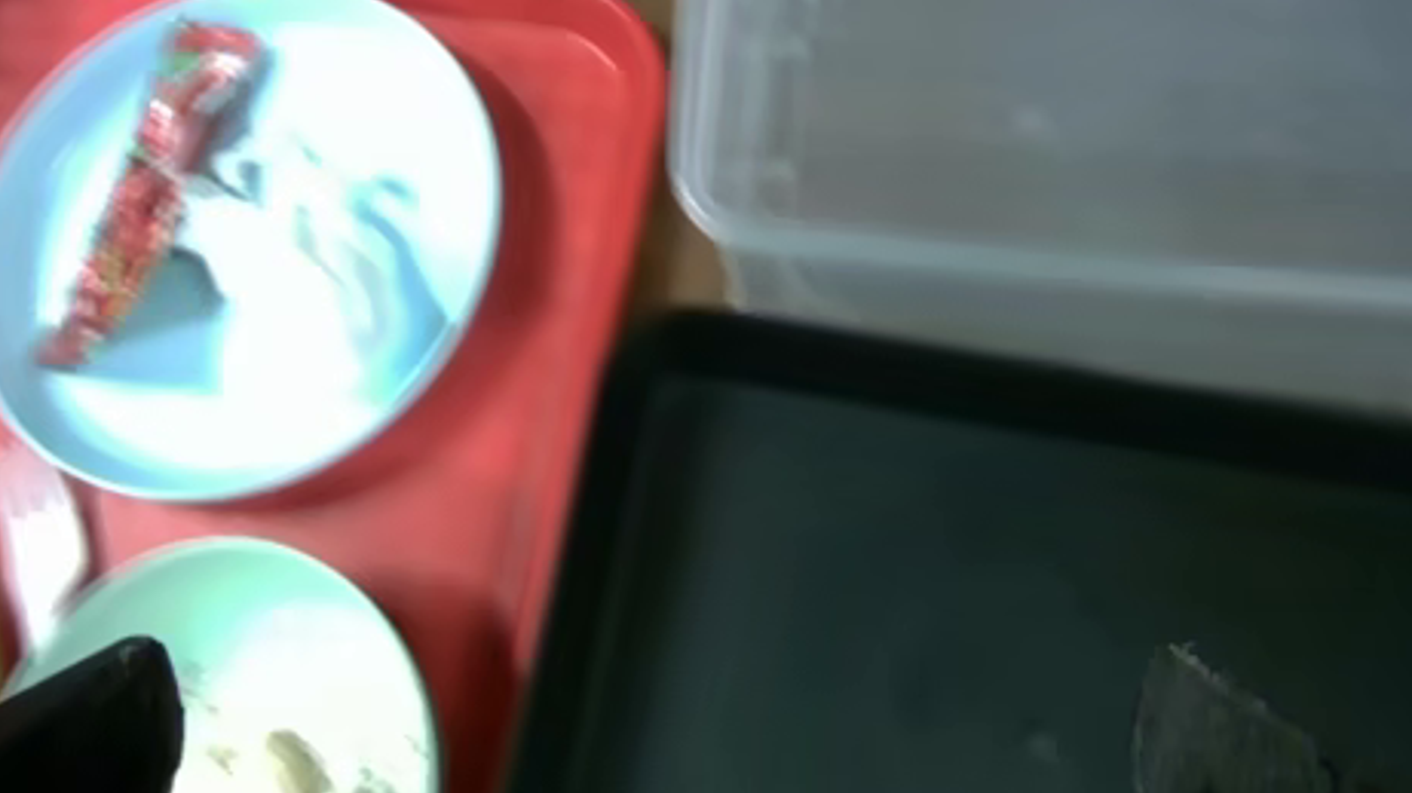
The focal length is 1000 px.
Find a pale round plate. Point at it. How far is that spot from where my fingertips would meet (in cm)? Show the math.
Where the fingertips would meet: pixel (653, 690), depth: about 9.5 cm
Pale round plate: pixel (231, 390), depth: about 32.2 cm
Forward = object depth - fingertip depth = 32.2 - 9.5 = 22.7 cm
Right of the fingertips: about -13.7 cm
Down from the fingertips: about -1.4 cm
Distance = sqrt(forward^2 + right^2 + down^2) = sqrt(22.7^2 + (-13.7)^2 + (-1.4)^2) = 26.6 cm
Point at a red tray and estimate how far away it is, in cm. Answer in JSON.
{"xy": [436, 512], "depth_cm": 30.7}
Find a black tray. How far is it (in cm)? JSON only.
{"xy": [905, 537], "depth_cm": 28.7}
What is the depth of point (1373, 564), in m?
0.27
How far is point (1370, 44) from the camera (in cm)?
31.6
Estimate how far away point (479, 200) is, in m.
0.32
